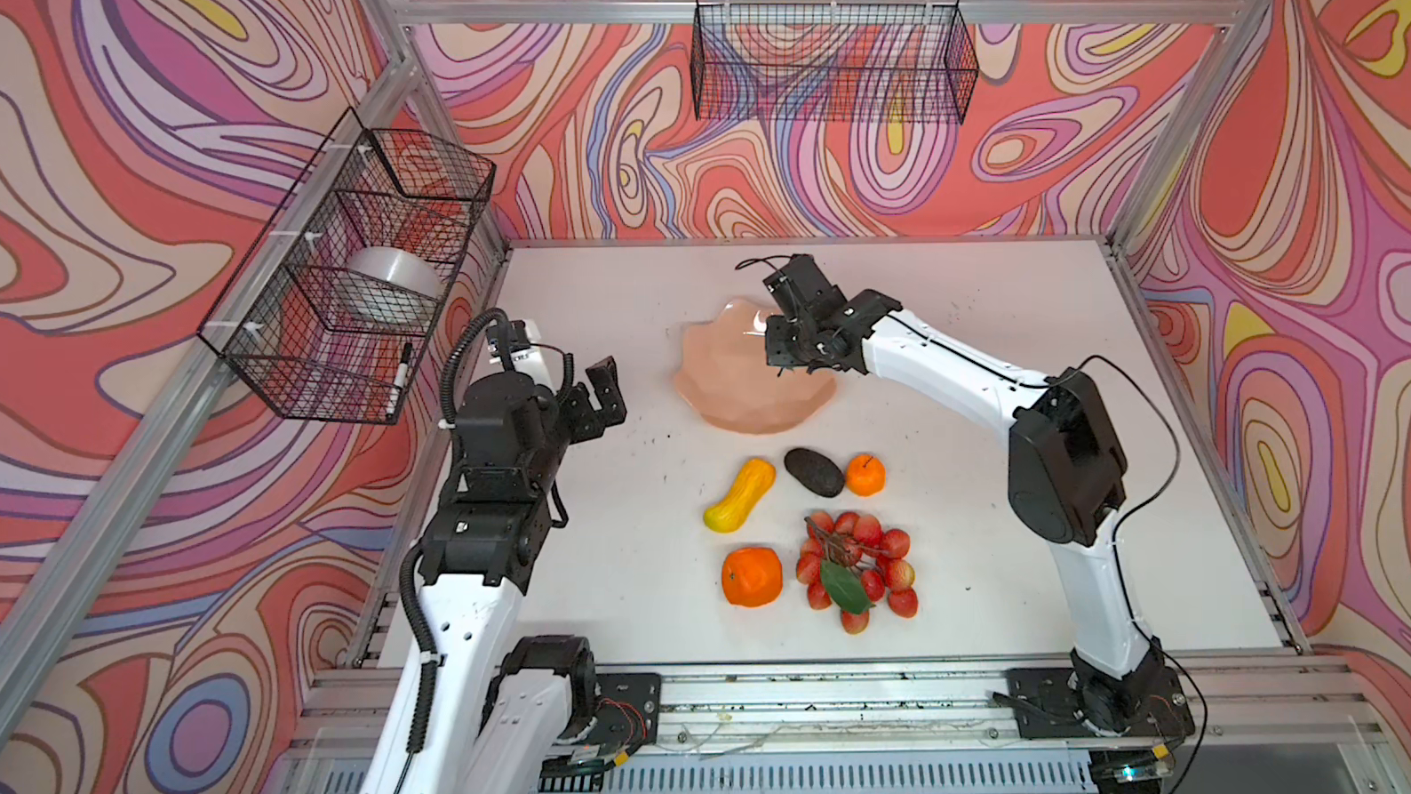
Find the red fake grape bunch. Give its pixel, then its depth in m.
(848, 561), 0.816 m
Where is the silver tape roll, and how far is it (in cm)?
(410, 269), 75.6 cm
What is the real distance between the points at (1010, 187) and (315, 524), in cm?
116.8
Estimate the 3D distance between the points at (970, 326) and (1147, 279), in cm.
37.4
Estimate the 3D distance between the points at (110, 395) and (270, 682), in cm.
36.6
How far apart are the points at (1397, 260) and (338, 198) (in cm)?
119.7
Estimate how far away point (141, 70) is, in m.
0.573
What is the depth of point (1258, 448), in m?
0.918
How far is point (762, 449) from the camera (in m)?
0.975
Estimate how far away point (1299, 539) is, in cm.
85.2
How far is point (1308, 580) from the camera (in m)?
0.840
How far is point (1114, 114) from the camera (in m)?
1.091
